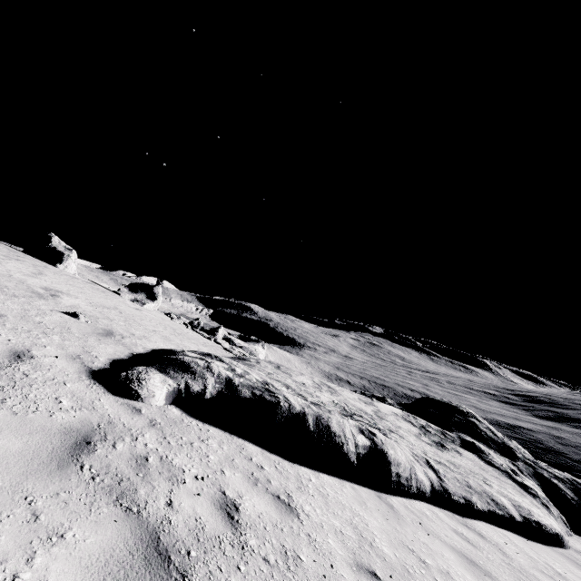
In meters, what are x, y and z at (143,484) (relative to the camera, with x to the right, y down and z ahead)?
(-1.70, 2.24, 3.36)

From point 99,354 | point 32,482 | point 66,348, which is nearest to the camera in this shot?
point 32,482

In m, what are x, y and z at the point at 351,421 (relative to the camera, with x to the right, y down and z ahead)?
(1.63, 3.49, 7.74)

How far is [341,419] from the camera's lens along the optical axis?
7363 mm

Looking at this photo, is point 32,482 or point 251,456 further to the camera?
point 251,456

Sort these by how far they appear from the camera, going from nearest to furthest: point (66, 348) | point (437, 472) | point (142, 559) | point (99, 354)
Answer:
point (142, 559)
point (66, 348)
point (99, 354)
point (437, 472)

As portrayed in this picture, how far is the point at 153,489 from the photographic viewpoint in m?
3.35

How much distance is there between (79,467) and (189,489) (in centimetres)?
128

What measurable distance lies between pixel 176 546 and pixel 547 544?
1158cm

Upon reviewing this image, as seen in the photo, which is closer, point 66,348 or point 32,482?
point 32,482

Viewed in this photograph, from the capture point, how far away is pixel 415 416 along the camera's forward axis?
16.7 m

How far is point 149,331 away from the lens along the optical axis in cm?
1185

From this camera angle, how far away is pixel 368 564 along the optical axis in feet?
12.8

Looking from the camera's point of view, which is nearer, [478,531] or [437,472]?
[478,531]

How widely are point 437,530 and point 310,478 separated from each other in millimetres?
3022

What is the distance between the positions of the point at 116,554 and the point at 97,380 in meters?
3.50

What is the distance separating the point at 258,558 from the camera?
3.12 m

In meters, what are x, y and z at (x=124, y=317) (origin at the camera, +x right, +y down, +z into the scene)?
(-7.02, 1.13, 12.30)

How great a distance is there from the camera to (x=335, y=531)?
14.0 feet

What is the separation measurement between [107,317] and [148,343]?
7.33ft

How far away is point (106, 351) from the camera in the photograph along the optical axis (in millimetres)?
6875

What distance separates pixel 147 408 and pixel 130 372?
936 mm

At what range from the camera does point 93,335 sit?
7629 millimetres
